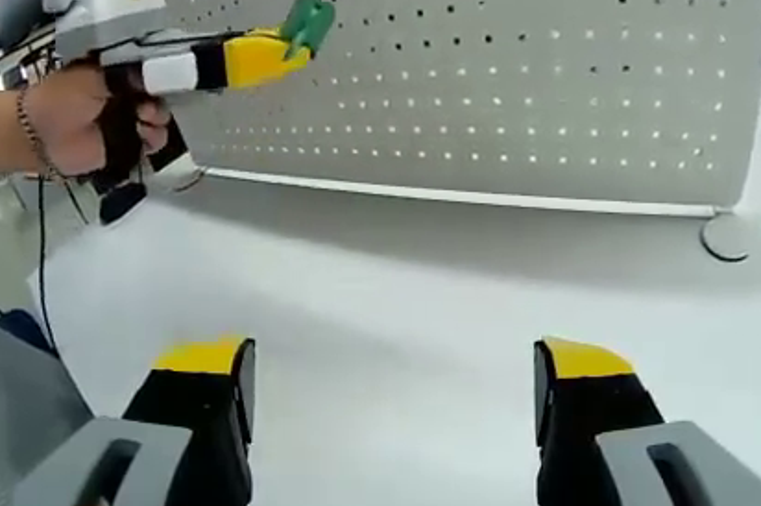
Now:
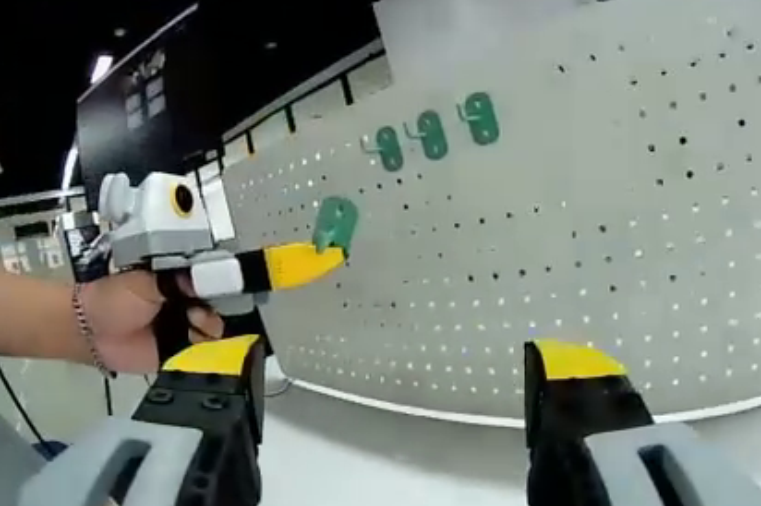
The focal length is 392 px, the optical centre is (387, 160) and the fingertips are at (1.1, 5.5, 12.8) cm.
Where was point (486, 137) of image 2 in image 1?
out of view
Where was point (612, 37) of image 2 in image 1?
out of view
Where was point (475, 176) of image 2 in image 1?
out of view
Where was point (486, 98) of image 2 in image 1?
out of view
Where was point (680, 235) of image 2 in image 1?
[603, 25]
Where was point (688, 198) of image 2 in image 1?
out of view
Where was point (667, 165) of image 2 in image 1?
out of view
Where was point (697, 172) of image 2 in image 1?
out of view
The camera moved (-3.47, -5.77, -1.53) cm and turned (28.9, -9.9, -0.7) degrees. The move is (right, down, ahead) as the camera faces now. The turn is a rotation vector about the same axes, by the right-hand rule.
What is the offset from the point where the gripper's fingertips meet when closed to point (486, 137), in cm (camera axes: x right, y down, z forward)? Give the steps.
Same point in image 1: out of view, so can't triangulate
Depth by eye: about 32.4 cm
Right of the camera: about 8.4 cm
Down from the camera: about -1.9 cm
From the fingertips = (right, down, depth) - fingertips = (8.4, -1.9, 32.4) - (1.1, 5.5, 12.8) = (7.3, -7.4, 19.6) cm
Between the fingers? no
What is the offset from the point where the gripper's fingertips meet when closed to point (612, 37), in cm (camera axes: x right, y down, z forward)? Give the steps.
Same point in image 1: out of view, so can't triangulate
Depth by eye: about 25.0 cm
Right of the camera: about 16.9 cm
Down from the camera: about -9.2 cm
From the fingertips = (right, down, depth) - fingertips = (16.9, -9.2, 25.0) - (1.1, 5.5, 12.8) = (15.8, -14.7, 12.2) cm
Between the fingers? no
